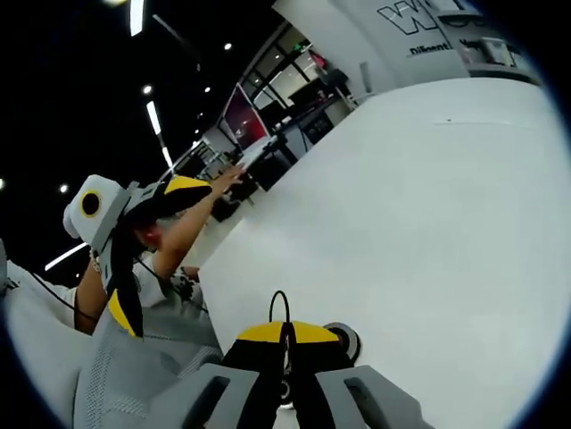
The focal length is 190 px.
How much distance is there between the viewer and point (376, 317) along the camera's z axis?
14.0cm

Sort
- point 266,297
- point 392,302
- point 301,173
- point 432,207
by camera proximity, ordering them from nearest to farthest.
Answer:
point 392,302, point 432,207, point 266,297, point 301,173

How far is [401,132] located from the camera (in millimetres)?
333

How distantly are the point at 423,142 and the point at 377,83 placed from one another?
1889 millimetres

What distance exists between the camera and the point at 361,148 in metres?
0.397

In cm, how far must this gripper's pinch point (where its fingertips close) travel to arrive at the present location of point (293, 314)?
8.5

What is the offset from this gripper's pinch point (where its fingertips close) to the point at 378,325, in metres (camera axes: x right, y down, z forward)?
(0.075, 0.023, 0.008)

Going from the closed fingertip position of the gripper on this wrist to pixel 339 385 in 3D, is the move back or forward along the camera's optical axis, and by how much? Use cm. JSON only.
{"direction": "back", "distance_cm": 8.1}

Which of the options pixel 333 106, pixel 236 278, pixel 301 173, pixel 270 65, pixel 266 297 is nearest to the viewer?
pixel 266 297

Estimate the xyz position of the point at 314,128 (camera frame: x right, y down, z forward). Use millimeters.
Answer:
(301, -1124, 1915)

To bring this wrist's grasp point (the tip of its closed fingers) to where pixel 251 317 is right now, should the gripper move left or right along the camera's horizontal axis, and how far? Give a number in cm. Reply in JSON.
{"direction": "left", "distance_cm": 5.5}

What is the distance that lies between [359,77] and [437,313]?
235.0 cm

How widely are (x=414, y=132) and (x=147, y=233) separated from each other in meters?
0.506

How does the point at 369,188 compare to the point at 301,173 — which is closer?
the point at 369,188

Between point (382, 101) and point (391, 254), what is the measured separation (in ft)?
2.644

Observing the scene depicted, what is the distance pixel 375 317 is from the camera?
14.1cm

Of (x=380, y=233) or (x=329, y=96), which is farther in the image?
(x=329, y=96)

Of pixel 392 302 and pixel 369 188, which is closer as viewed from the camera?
pixel 392 302

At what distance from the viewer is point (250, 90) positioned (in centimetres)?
335.3

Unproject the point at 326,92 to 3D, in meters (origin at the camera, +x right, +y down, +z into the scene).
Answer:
(0.506, -1.747, 1.950)

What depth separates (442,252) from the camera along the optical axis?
134 mm

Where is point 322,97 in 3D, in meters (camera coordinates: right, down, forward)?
(0.458, -1.715, 2.041)

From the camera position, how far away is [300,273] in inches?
9.62

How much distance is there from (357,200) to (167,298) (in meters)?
0.651

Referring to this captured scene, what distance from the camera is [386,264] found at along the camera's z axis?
171 millimetres

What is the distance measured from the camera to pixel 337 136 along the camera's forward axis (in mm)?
589

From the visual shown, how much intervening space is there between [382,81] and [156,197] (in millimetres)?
2180
